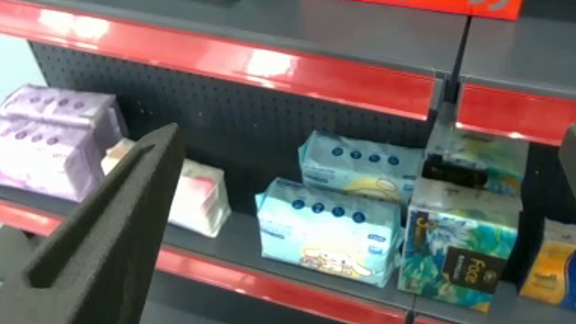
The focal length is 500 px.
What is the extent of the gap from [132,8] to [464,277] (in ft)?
1.723

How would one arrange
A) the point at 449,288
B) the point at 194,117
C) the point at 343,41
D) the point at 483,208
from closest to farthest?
the point at 343,41
the point at 483,208
the point at 449,288
the point at 194,117

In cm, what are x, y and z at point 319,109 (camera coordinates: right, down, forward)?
(5.4, -8.6, 82.5)

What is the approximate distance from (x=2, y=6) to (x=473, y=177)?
57.8 centimetres

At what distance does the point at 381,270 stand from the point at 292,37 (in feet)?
1.246

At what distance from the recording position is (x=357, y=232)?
0.686 metres

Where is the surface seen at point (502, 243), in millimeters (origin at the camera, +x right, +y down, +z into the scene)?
(264, 100, 586)

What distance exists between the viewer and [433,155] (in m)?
0.654

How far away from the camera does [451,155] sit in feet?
2.106

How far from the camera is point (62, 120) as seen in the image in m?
0.862

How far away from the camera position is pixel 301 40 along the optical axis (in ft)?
1.516

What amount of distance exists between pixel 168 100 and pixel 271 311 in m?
0.499

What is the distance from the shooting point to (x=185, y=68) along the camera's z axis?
50.4cm

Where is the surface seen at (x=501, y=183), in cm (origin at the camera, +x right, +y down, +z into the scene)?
(27.6, 2.9, 61.8)

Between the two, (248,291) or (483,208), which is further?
(248,291)

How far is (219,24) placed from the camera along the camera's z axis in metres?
0.485

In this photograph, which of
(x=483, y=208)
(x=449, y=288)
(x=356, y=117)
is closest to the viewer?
(x=483, y=208)

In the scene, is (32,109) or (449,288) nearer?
(449,288)

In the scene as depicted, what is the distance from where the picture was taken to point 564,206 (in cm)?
73.6

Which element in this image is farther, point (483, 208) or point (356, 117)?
point (356, 117)

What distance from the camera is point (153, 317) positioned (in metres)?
1.103

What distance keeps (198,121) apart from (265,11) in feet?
1.511

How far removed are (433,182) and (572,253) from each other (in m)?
0.210
